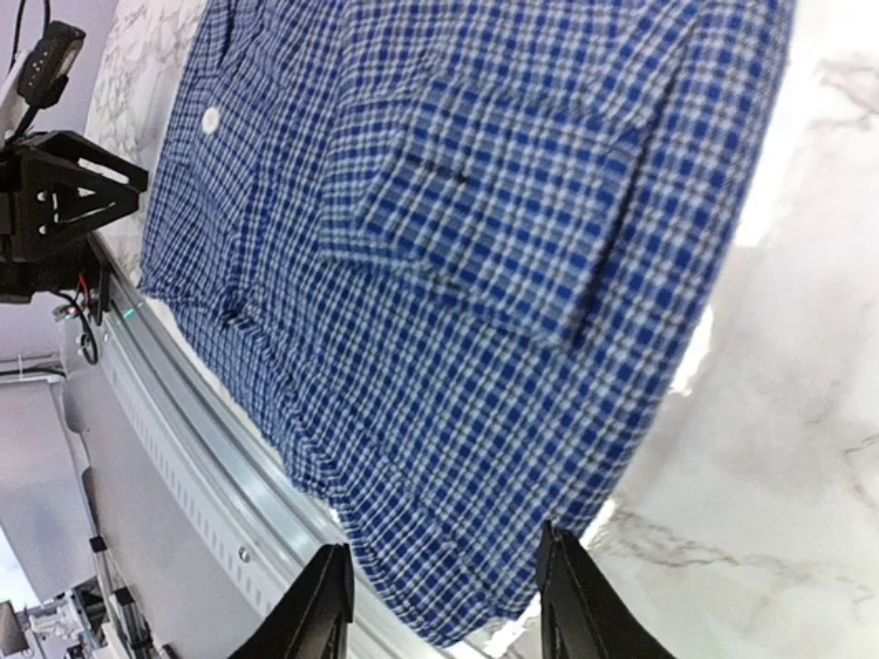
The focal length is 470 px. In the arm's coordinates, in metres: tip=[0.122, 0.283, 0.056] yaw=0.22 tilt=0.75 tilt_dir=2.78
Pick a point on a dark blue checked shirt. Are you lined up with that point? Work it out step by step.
Dark blue checked shirt: at (441, 229)
Where the gripper would land if lowered straight down: (510, 508)
Error right in the picture ≈ -0.017 m
Error up in the picture ≈ 0.075 m
Picture right, in the arm's axes = (cos(yaw), sin(yaw)) = (cos(0.22), sin(0.22)) = (0.976, 0.218)
Picture up, in the arm's axes = (-sin(yaw), cos(yaw)) = (-0.218, 0.976)
Move = error right · picture right + error up · picture up = -0.017 · (0.976, 0.218) + 0.075 · (-0.218, 0.976) = (-0.033, 0.069) m
Goal = tip + move = (0.122, 0.283) + (-0.033, 0.069) = (0.089, 0.352) m
Length of the move = √((-0.033)² + 0.069²) = 0.076 m
Lined up (within 0.02 m)? 0.076 ≥ 0.02, so no
